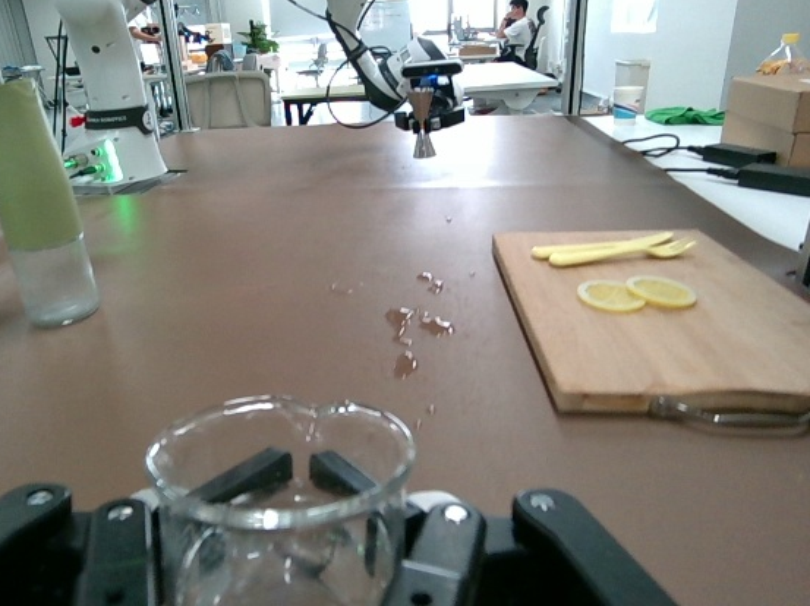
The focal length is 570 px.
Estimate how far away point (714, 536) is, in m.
0.293
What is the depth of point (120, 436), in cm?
39.8
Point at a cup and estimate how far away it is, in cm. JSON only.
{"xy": [258, 526], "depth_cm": 11.0}
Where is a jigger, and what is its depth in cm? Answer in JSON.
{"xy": [421, 97], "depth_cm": 102.7}
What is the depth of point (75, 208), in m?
0.564
